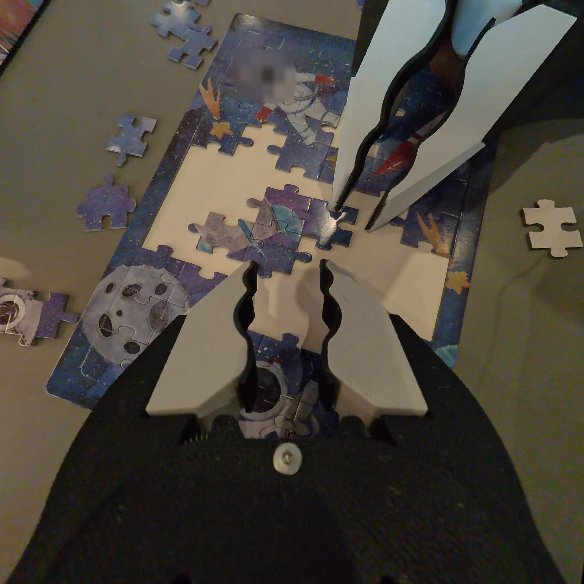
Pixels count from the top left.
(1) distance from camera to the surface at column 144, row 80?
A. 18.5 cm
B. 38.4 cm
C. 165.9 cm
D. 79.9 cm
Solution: A
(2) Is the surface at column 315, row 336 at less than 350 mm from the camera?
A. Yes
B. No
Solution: A
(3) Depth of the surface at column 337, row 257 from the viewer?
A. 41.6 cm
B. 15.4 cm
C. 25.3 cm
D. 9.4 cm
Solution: B
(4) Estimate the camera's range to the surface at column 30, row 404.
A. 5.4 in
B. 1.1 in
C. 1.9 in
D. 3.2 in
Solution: A
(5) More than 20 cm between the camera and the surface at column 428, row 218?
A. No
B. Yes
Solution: A
